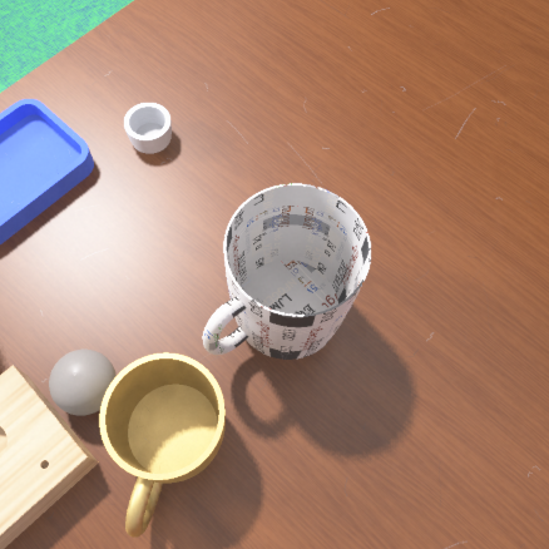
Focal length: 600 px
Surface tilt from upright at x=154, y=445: 90°
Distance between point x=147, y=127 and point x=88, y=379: 9.0 inches
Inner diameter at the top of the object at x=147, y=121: 1.2 inches
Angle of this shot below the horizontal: 67°
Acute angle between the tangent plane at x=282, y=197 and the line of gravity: 0°
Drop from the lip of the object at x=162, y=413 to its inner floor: 2.1 inches
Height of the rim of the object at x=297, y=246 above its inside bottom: 4.0 inches
